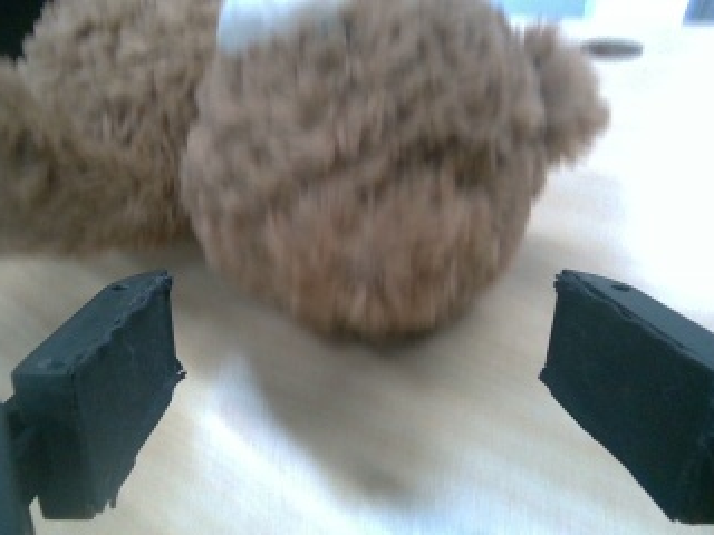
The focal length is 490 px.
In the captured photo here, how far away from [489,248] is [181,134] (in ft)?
0.450

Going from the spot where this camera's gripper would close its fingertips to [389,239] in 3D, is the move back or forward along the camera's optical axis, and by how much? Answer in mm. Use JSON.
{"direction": "forward", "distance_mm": 38}

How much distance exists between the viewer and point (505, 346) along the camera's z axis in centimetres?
18.0

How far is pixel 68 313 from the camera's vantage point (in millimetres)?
204

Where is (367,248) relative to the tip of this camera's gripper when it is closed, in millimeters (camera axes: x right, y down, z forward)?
(3, -12, 39)

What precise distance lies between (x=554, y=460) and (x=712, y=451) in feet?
0.284

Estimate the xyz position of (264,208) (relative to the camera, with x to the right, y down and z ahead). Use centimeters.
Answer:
(-2.9, -1.9, 15.0)

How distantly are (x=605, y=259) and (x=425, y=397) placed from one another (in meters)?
0.103

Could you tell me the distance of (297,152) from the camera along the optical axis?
145mm

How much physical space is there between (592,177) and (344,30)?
176 mm

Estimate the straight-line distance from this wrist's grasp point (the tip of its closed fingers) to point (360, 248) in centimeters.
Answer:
4.0

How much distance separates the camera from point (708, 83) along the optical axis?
34.3 cm

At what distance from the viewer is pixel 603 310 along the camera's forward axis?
0.267 ft

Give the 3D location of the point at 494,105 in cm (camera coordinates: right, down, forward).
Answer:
(4.1, -4.8, 14.8)

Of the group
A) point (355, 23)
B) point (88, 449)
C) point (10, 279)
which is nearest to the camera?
point (88, 449)

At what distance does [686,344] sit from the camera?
0.070 m

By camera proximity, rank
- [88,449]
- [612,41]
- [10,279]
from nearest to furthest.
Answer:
[88,449] → [10,279] → [612,41]

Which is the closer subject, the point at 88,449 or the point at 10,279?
the point at 88,449

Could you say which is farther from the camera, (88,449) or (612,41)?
(612,41)

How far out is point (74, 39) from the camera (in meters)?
0.195

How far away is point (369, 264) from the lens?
0.153 meters

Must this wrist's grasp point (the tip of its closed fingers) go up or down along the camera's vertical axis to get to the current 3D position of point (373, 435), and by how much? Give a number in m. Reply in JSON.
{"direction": "down", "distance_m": 0.047}

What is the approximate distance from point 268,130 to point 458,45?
6.1cm

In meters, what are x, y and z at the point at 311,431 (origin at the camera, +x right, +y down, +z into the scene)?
(-0.015, 0.053, 0.155)

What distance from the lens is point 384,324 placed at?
164 mm
